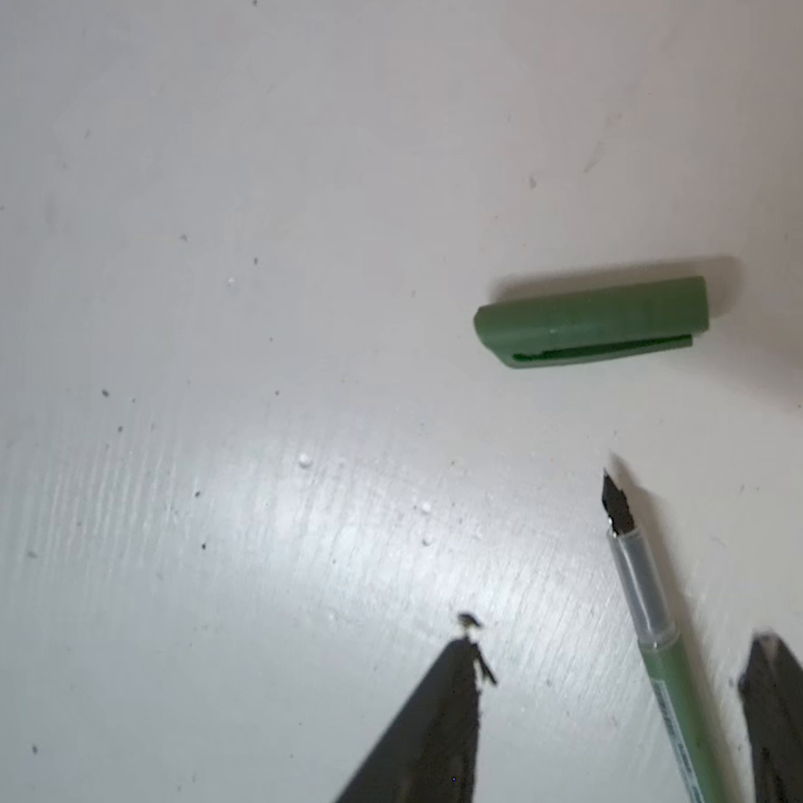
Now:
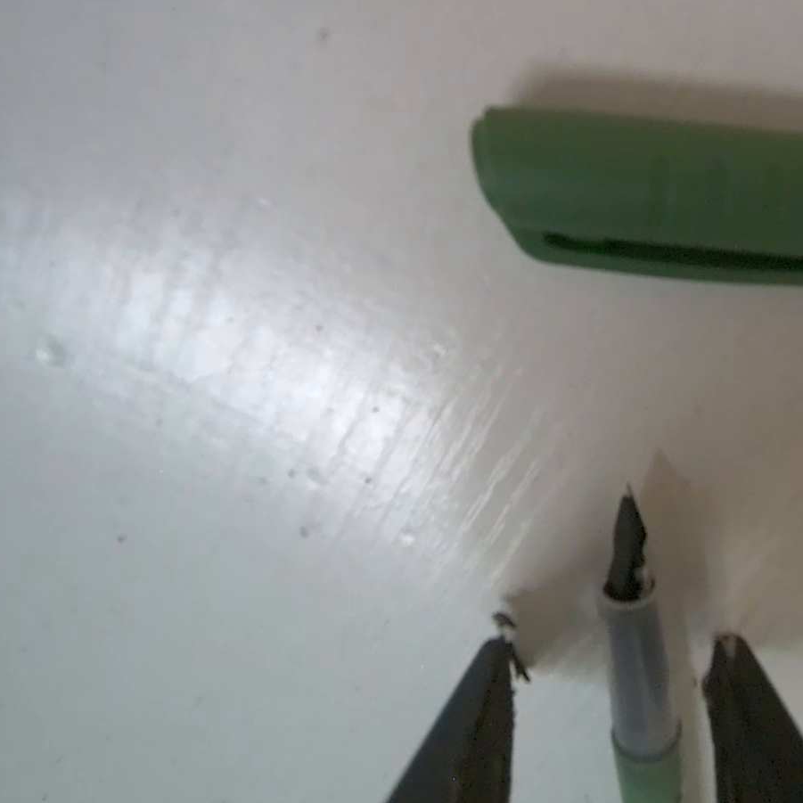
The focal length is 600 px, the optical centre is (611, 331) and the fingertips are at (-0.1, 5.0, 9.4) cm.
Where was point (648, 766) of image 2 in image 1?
[661, 650]
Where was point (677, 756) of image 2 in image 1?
[680, 644]
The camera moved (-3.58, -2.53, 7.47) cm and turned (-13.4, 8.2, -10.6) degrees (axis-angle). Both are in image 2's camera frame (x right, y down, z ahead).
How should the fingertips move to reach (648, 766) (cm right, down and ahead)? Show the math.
Same point in image 1: (661, 650)
Lens distortion: small
Without the rotation = (661, 650) rotated by (13.4, -8.2, 10.6) degrees = (532, 485)
Disparity in y = 485 − 766 = -281 px
Pixels from centre = 485 − 331 = 154 px
Depth = (focal length × move down − pixels from centre × move ahead) ÷ disparity = (600 × (-2.53) − 154 × 7.47) ÷ (-281) = (-1518 − 1150.38) ÷ (-281) = -2668.38 ÷ (-281) = 9.5 cm
Right of the camera ≈ 0.6 cm
Down from the camera ≈ 6.5 cm
From the fingertips = (right, down, depth) − fingertips = (0.6, 6.5, 9.5) − (-0.1, 5.0, 9.4) = (0.7, 1.5, 0.1) cm
Between the fingers? maybe
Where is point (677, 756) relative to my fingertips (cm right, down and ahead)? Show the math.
Same point in image 1: (680, 644)
Lens distortion: small
Without the rotation = (680, 644) rotated by (13.4, -8.2, 10.6) degrees = (550, 482)
Disparity in y = 482 − 756 = -274 px
Pixels from centre = 482 − 331 = 151 px
Depth = (focal length × move down − pixels from centre × move ahead) ÷ disparity = (600 × (-2.53) − 151 × 7.47) ÷ (-274) = (-1518 − 1127.97) ÷ (-274) = -2645.97 ÷ (-274) = 9.7 cm
Right of the camera ≈ 1.1 cm
Down from the camera ≈ 6.4 cm
From the fingertips = (right, down, depth) − fingertips = (1.1, 6.4, 9.7) − (-0.1, 5.0, 9.4) = (1.2, 1.4, 0.3) cm
Between the fingers? maybe
